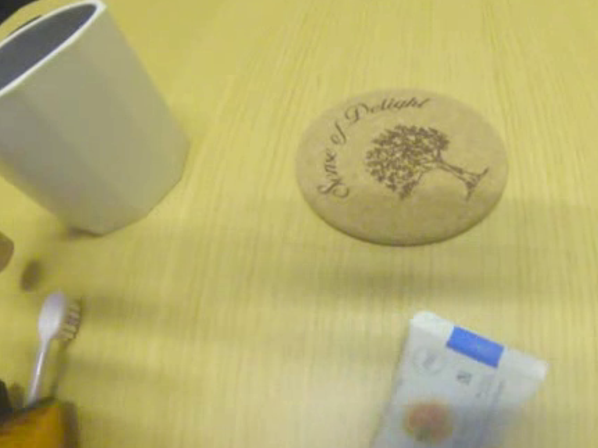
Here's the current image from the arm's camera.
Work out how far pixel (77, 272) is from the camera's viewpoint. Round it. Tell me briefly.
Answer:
Looks like 21 centimetres.
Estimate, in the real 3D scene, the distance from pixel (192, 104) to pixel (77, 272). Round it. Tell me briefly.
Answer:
roughly 12 centimetres
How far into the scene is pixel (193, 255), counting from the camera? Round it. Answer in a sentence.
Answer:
It's about 20 centimetres away.
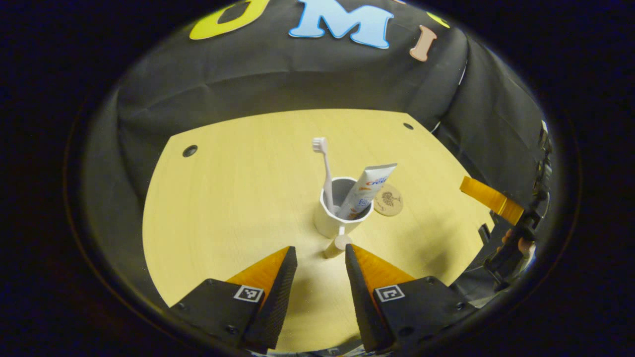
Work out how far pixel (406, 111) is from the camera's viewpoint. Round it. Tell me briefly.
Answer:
Looks like 67 centimetres.
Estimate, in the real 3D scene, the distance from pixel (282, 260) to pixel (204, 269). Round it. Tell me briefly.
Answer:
roughly 25 centimetres
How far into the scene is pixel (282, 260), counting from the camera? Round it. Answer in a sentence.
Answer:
It's about 12 centimetres away.
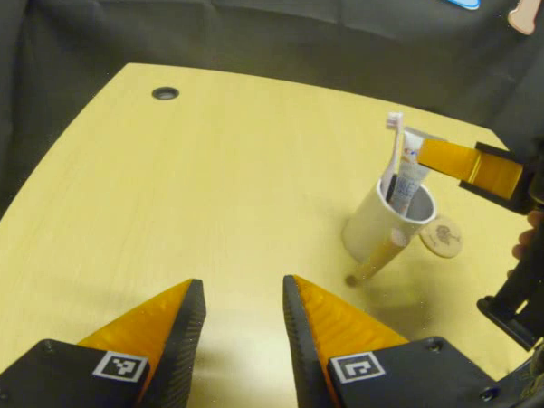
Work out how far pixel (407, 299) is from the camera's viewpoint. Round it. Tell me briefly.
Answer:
Looks like 34 centimetres.
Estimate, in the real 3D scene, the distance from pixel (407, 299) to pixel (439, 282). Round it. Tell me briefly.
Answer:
roughly 7 centimetres
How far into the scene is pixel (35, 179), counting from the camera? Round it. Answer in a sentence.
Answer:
It's about 34 centimetres away.
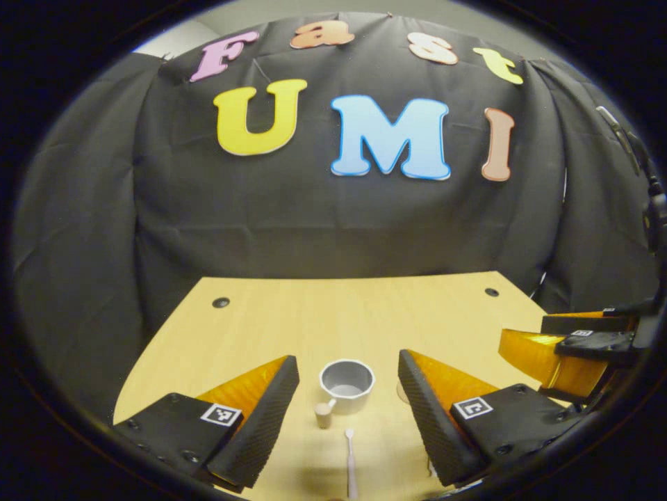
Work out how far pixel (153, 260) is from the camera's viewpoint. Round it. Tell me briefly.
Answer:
Looks like 72 centimetres.
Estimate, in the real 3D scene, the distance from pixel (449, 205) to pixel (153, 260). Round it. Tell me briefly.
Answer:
roughly 117 centimetres
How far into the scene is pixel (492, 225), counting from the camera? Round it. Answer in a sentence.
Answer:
It's about 65 centimetres away.
